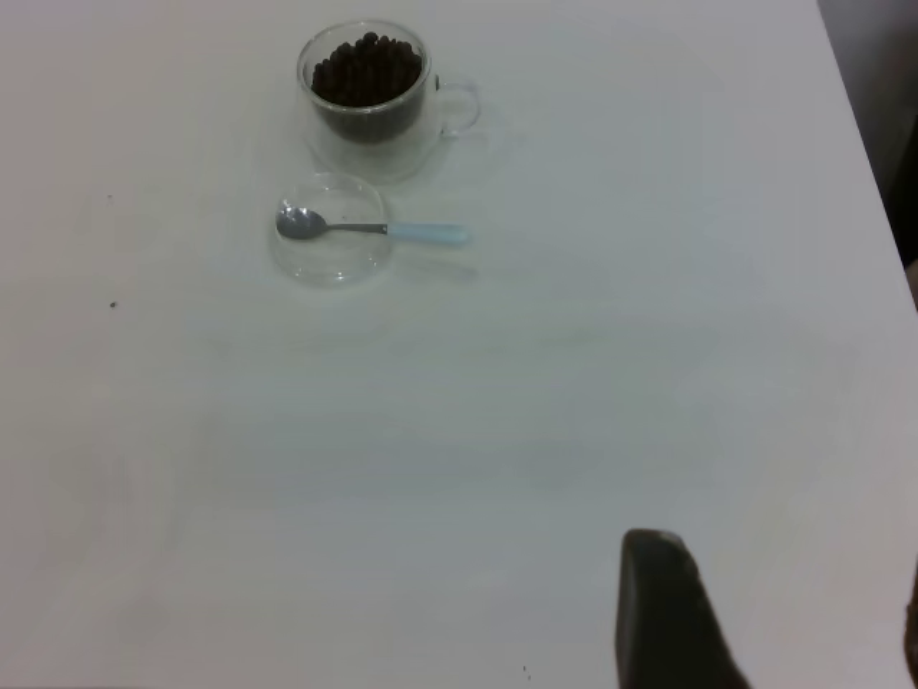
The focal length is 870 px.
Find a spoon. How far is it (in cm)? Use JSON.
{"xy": [297, 223], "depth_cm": 58.0}
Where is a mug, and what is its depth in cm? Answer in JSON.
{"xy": [380, 142], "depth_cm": 58.4}
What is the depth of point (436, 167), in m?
0.602
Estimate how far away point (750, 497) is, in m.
0.473
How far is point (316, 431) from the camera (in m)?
0.505
